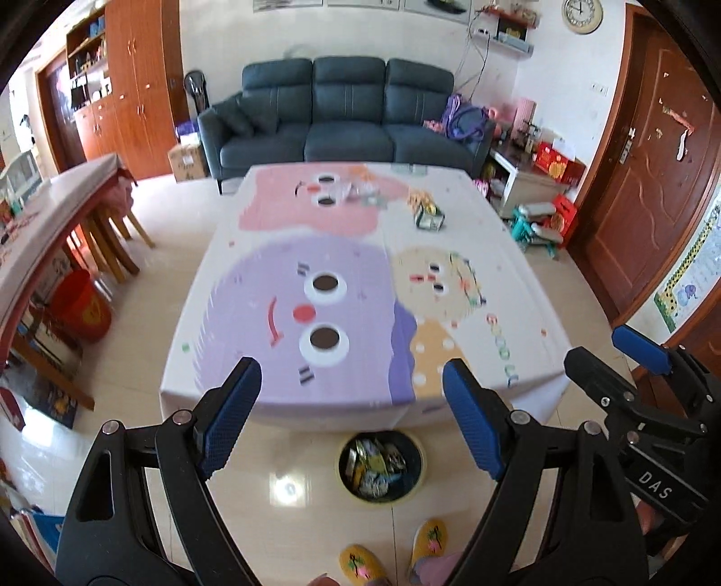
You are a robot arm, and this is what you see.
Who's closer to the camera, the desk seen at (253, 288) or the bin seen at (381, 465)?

the desk

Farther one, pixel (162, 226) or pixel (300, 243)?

pixel (162, 226)

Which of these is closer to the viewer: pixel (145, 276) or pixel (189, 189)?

pixel (145, 276)

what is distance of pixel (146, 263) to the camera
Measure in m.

1.44 m

